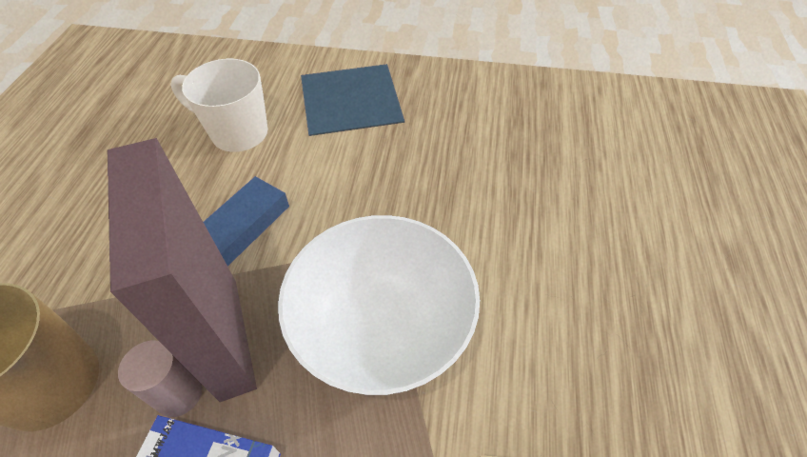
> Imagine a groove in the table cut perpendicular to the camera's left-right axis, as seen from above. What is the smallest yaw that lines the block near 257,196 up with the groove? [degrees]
34
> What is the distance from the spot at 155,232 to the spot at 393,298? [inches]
8.2
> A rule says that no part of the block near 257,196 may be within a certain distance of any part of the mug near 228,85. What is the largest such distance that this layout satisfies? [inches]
2.4
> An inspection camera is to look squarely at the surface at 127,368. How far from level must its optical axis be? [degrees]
90
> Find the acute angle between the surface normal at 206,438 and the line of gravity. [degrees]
0
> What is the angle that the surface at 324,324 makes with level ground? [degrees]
37
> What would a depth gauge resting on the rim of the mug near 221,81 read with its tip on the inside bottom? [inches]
2.6
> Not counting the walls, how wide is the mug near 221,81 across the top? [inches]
2.9
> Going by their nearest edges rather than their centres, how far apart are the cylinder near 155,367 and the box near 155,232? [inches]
0.4
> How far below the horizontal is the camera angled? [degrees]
54
